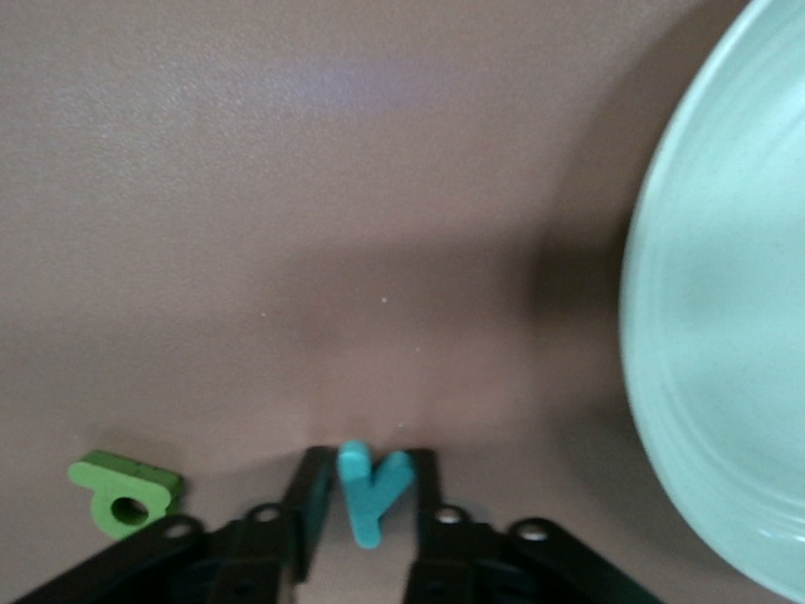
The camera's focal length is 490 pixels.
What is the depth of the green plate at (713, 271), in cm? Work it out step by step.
Physical size ≈ 12.5 cm
Edges: (713, 53), (713, 546)
Size in pixels = 546 - 53 = 493 px
Depth = focal length * physical size / size in pixels = 490 * 12.5 / 493 = 12.4 cm
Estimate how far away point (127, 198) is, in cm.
14.0
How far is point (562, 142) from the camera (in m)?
0.14
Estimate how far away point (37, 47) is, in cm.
13.2
